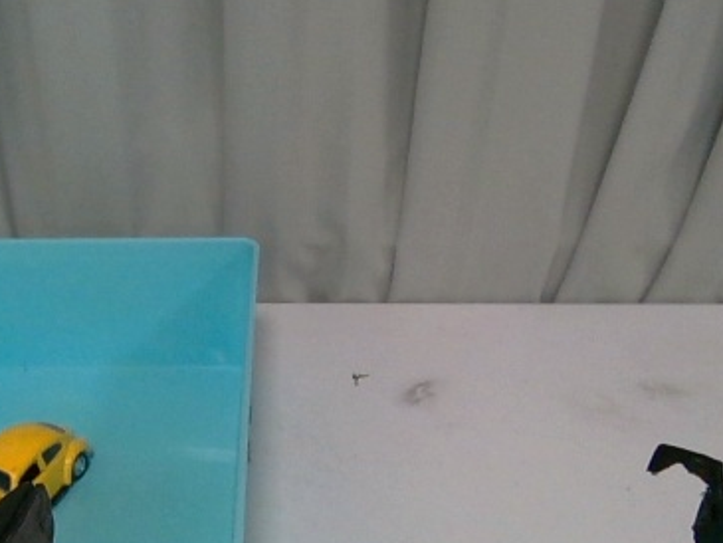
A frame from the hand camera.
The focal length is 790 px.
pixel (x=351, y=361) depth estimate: 0.598 m
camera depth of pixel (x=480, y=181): 0.594 m
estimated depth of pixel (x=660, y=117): 0.588 m
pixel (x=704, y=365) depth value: 0.633 m
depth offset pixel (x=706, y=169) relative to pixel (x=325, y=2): 0.087 m
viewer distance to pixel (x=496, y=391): 0.576 m
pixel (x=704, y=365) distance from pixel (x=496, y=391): 0.178 m
